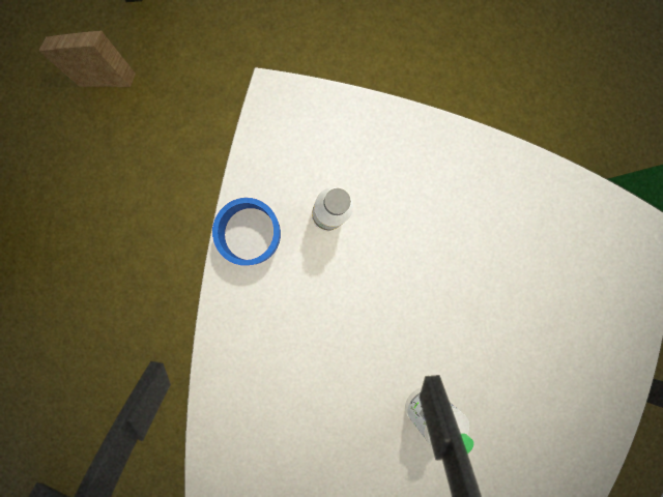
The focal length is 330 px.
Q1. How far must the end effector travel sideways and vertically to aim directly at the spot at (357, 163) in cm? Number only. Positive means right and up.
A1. (5.3, 0.3)

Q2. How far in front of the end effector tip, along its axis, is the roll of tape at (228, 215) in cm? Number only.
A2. 37.1

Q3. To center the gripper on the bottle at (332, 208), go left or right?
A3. right

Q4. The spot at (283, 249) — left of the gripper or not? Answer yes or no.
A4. Yes.

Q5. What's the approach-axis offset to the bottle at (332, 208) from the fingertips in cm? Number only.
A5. 29.3

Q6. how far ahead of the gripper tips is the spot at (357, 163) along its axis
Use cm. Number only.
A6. 44.4

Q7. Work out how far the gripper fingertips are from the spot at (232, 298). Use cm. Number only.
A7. 40.7

